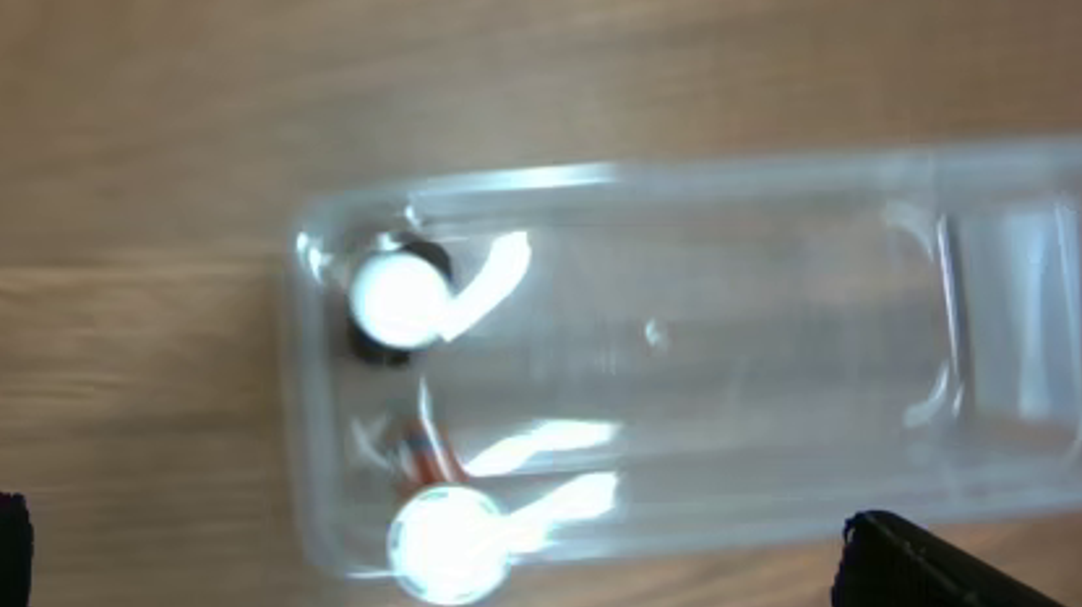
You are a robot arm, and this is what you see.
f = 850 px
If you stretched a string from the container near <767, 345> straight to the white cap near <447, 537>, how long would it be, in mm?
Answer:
223 mm
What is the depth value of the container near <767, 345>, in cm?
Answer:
39.7 cm
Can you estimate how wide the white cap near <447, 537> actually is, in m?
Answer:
0.034 m
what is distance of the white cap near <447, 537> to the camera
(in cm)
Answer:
24.0 cm
